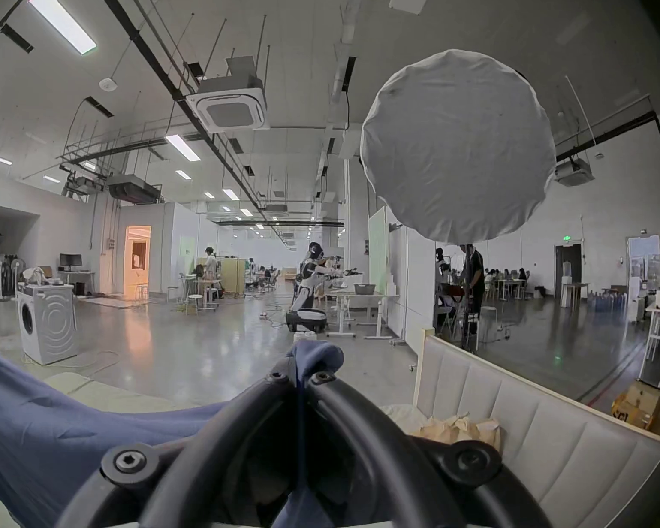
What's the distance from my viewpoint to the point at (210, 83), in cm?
Approximately 231.4 centimetres.
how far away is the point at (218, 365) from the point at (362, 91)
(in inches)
Approximately 227.3 inches.
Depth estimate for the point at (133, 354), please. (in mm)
Approximately 2231 millimetres.
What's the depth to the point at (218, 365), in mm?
Approximately 2466 millimetres.
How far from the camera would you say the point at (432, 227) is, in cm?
Approximately 105.8 centimetres.
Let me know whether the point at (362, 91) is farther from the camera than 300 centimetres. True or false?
True.
